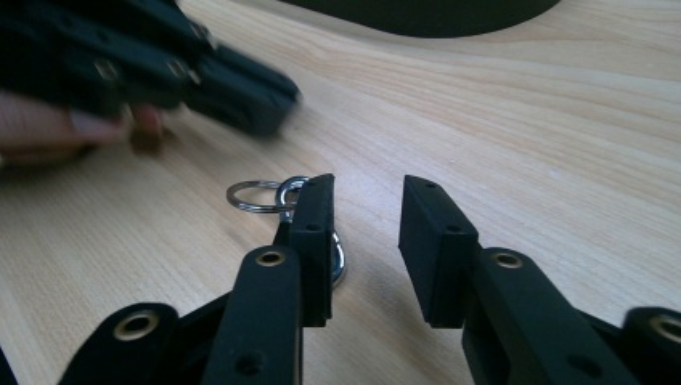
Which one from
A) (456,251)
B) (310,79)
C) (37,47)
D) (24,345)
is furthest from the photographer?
(310,79)

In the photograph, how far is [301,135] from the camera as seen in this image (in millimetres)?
167

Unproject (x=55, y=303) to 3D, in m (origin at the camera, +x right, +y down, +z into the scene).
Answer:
(-0.115, 0.045, 0.140)

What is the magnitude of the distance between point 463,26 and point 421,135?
0.240 ft

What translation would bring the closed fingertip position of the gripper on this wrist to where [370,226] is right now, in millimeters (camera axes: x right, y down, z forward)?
(3, 7, 22)

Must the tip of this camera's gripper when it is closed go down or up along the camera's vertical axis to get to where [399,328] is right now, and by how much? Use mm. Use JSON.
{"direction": "down", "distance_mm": 37}

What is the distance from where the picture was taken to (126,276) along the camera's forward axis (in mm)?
141

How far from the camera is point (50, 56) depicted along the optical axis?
10.7 centimetres

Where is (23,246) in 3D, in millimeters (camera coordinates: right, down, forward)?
(-146, 25, 160)

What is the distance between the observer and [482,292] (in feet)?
0.218

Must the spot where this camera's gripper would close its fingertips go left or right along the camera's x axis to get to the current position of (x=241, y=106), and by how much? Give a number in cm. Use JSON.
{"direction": "left", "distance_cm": 4.8}

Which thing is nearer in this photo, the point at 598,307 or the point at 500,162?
the point at 598,307

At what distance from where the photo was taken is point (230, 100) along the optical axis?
0.454 feet

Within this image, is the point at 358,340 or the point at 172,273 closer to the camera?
the point at 358,340

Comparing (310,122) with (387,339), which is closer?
(387,339)

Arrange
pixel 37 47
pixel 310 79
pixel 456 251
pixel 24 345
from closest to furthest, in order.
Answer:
pixel 456 251 < pixel 37 47 < pixel 24 345 < pixel 310 79

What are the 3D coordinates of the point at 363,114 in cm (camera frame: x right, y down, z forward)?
(1.1, -3.7, 16.7)

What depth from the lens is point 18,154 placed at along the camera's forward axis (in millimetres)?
159

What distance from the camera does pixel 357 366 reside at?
0.108 m

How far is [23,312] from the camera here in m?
0.141

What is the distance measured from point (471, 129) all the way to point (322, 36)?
11.2cm

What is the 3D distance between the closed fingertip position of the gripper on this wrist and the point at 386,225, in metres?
0.023

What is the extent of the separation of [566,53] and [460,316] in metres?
0.152

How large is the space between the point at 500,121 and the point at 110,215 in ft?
0.595

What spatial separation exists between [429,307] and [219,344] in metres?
0.048

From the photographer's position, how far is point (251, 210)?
0.148 m

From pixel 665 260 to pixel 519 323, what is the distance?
9.3 cm
